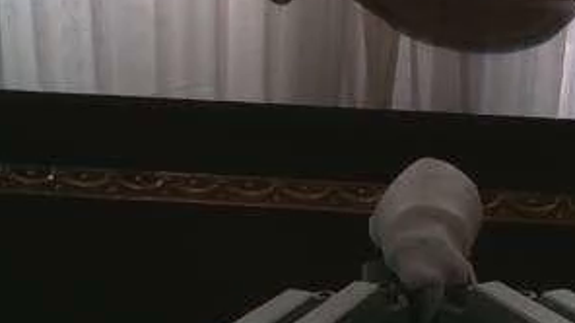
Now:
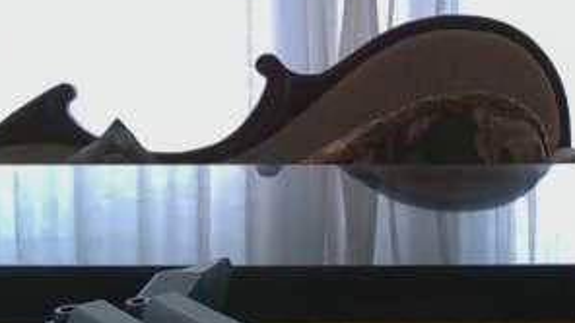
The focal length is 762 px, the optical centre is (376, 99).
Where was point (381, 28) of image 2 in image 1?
out of view
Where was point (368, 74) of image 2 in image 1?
out of view
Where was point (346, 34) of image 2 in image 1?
out of view
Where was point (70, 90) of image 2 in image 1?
out of view
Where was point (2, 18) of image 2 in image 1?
out of view
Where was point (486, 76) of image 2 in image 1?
out of view
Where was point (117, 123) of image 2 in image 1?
out of view
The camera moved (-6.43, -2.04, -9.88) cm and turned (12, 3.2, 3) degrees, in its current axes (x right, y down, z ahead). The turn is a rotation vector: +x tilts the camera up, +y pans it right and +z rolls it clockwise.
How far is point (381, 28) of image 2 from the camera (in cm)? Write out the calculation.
Same point in image 1: out of view, so can't triangulate
Estimated depth ≈ 260.0 cm
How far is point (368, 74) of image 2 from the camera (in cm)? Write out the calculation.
Same point in image 1: out of view, so can't triangulate
Estimated depth ≈ 200.3 cm
